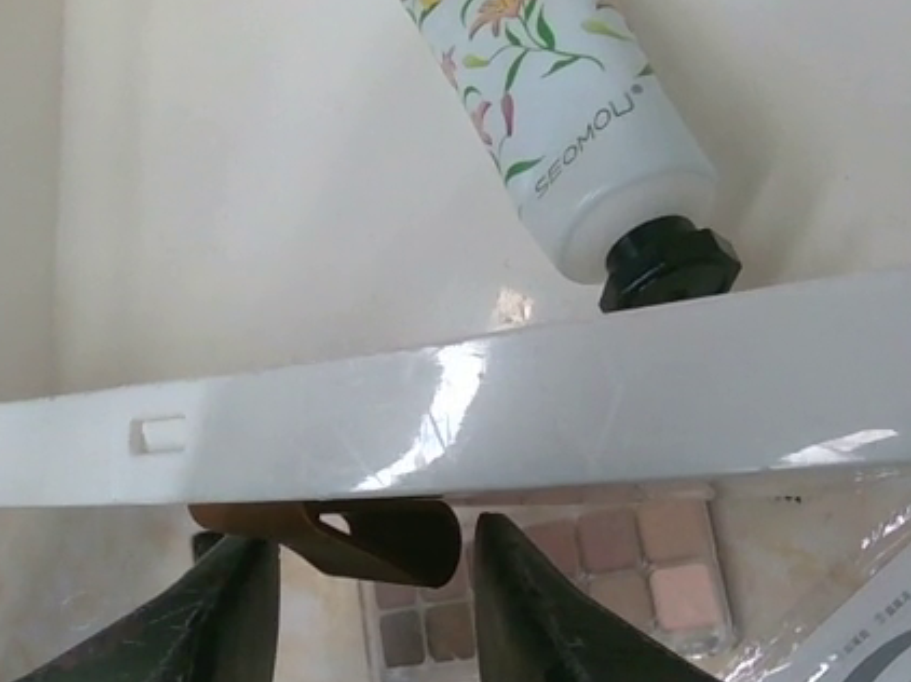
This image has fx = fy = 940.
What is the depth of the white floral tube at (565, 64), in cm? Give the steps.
Physical span ≈ 2.5 cm
Edge pixels: (472, 118), (629, 29)
Span in the image = √((629 - 472)² + (118 - 29)²) = 180 px
Depth = focal length · physical span / span in the image = 940 · 2.5 / 180 = 13.1 cm
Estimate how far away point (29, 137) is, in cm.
22.2
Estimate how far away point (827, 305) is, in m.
0.069
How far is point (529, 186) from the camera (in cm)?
13.1
